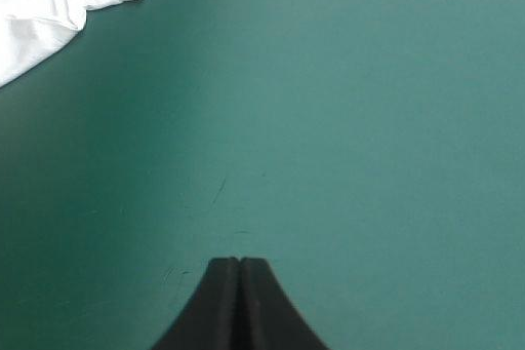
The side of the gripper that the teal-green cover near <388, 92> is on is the right.
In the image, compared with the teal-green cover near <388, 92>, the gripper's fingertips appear lower.
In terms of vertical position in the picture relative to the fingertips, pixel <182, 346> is further down.
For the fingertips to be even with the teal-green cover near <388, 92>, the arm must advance 0.37m.
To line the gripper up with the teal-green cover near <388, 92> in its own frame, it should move 0.14m right and 0.04m down.
